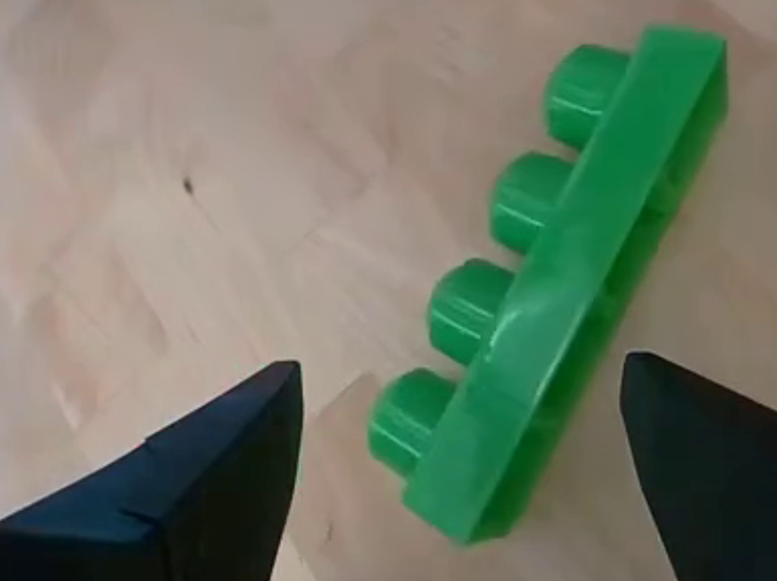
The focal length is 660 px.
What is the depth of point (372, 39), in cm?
21.1
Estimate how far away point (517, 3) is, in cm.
19.7
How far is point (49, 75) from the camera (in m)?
0.257
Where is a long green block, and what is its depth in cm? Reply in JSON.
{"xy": [465, 436], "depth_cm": 14.6}
